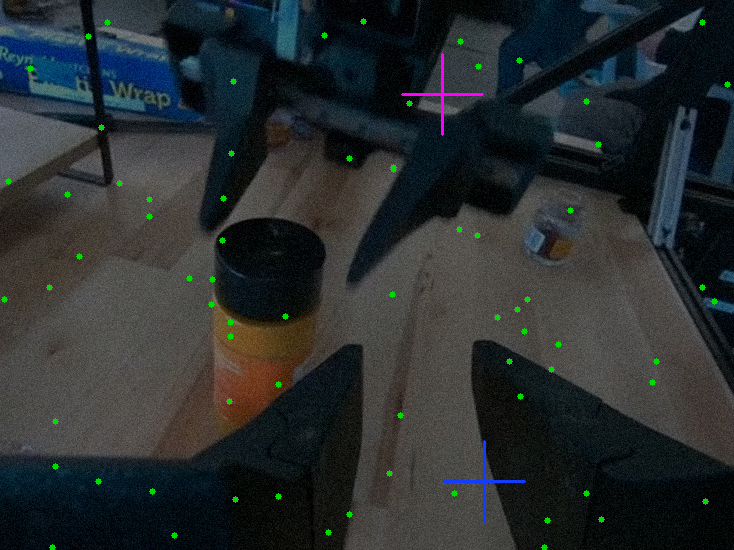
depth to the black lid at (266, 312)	18.9 centimeters
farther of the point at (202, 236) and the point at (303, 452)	the point at (202, 236)
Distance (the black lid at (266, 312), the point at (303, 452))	13.2 centimeters
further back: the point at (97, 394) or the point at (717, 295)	the point at (717, 295)
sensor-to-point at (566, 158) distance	62.0 centimeters
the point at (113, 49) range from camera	50.6 centimeters
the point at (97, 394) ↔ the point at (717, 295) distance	69.3 centimeters
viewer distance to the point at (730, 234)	58.2 centimeters
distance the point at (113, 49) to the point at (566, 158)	53.0 centimeters
